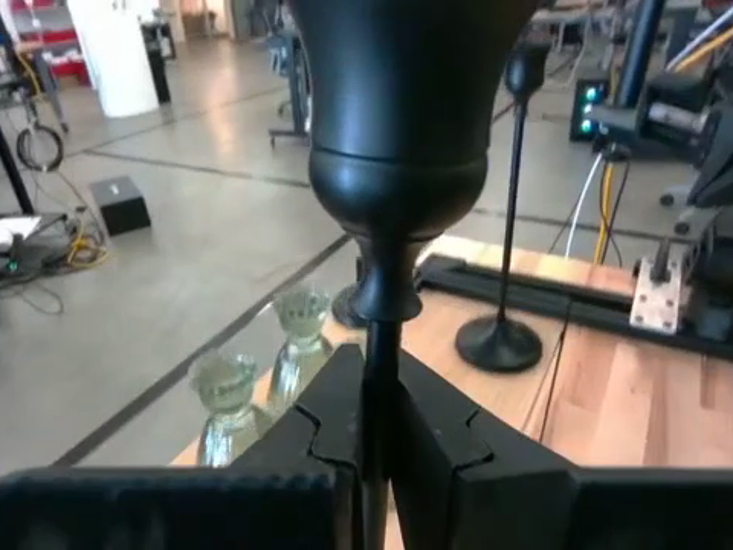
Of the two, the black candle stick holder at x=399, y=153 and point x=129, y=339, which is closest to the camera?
the black candle stick holder at x=399, y=153
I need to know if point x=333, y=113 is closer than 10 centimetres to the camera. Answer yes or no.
yes
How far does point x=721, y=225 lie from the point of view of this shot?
roughly 57.8 centimetres
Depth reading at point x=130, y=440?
roughly 159.8 centimetres
